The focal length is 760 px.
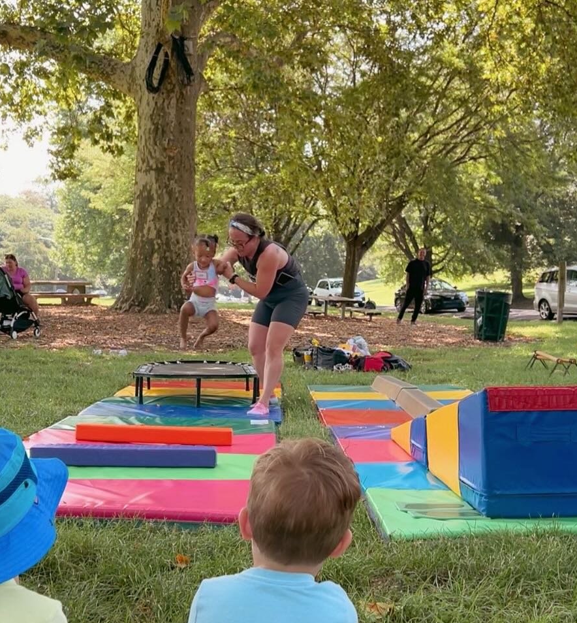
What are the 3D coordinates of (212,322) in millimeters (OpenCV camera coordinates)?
(-1176, 179, 11712)

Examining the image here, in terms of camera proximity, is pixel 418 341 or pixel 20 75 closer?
pixel 418 341

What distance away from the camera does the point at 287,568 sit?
2.07m

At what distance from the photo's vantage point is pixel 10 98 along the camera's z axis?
20891 mm

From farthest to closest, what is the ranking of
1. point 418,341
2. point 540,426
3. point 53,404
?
point 418,341 → point 53,404 → point 540,426

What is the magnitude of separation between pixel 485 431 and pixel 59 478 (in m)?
2.67

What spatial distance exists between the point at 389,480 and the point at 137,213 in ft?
39.8

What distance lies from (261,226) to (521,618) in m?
4.87

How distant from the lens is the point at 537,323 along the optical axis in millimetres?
21217

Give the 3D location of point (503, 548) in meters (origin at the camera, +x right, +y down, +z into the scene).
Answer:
(1.08, 1.19, 3.82)

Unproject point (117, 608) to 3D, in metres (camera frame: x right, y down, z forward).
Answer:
(-0.72, 1.25, 3.14)

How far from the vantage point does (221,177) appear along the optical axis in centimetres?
2847

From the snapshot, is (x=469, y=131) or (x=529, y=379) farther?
(x=469, y=131)

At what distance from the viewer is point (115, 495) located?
465cm

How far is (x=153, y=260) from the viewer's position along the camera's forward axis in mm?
15984

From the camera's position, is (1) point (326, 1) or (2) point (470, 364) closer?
(2) point (470, 364)

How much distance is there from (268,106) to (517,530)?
2017cm

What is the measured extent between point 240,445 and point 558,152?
25360 millimetres

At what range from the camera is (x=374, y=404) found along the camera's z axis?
8017mm

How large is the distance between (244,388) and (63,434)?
2.98 metres

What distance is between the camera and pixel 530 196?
40332mm

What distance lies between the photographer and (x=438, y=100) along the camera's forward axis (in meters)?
25.1

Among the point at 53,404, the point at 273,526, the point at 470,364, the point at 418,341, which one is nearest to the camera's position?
the point at 273,526
